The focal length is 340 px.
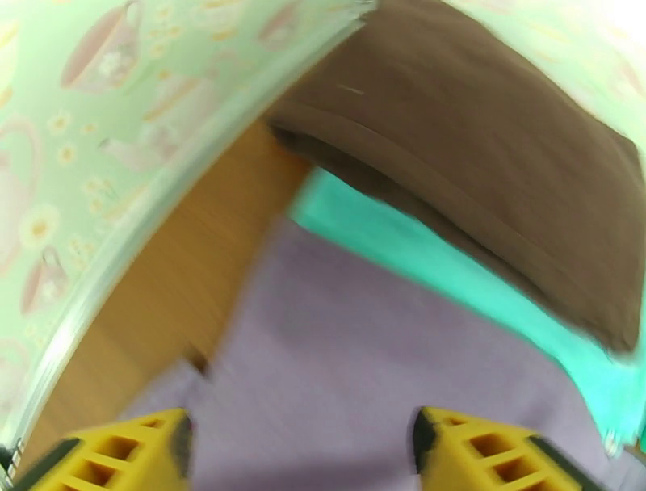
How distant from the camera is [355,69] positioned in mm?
195

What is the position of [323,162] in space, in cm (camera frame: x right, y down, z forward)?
(0.9, -6.0, 21.7)

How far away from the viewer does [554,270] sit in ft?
0.567

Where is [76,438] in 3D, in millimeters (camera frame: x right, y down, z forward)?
(-63, 49, 64)

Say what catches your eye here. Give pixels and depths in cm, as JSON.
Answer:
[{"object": "dark brown garment", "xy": [485, 162], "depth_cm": 18.6}]

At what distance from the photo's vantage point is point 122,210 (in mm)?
260

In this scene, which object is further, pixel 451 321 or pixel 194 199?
pixel 194 199

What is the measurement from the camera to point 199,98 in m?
0.259

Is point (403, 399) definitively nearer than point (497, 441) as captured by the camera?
No

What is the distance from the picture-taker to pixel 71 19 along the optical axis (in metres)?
0.110

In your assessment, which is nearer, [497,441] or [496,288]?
[497,441]

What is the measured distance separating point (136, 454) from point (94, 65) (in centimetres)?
20.6

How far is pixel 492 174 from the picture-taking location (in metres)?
0.185

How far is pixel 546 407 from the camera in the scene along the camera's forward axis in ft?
0.564

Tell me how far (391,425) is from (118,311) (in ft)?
0.660

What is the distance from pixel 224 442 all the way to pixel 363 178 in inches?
7.51

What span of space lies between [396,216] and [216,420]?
17.4 centimetres

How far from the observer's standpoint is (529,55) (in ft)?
0.854
